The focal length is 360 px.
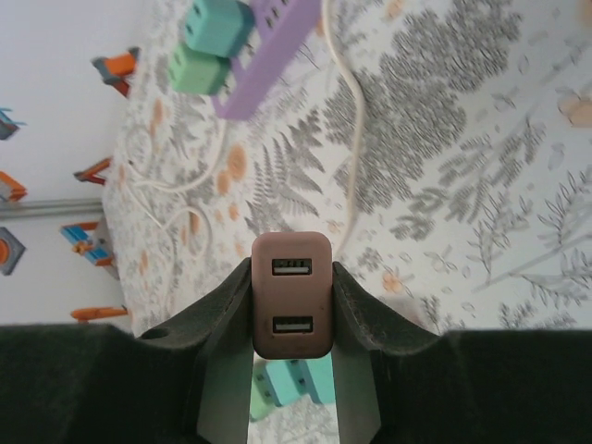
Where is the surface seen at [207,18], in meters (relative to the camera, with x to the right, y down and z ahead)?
(-0.069, -0.154, 0.274)

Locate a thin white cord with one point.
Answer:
[356,138]

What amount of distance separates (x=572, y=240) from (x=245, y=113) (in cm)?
29.2

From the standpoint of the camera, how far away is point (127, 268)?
2.690 feet

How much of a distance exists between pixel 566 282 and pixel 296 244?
147 millimetres

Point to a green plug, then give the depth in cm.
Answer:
(199, 69), 31.8 cm

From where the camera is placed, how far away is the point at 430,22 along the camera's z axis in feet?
0.70

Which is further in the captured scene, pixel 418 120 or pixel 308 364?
pixel 308 364

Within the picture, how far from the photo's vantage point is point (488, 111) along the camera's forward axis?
0.639 ft

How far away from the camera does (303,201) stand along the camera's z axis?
12.64 inches

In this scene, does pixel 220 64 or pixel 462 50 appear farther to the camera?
pixel 220 64

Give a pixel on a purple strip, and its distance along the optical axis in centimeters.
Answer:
(268, 65), 31.2 centimeters

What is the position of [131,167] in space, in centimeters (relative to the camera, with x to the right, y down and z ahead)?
(-32.7, -10.4, 71.2)

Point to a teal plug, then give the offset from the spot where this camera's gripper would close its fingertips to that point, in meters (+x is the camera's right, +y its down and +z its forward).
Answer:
[217, 24], offset (-0.061, -0.172, 0.133)

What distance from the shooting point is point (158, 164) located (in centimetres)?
59.6

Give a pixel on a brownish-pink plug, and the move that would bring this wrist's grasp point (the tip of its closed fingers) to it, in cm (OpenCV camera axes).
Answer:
(291, 319), offset (0.0, 1.1, -3.8)

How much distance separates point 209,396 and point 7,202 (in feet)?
3.50

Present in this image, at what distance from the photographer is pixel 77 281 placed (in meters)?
0.90

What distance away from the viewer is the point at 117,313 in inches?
36.18

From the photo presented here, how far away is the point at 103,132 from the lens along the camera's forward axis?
785mm

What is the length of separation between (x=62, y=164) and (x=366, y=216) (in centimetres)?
82.3

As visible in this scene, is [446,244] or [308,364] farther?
[308,364]
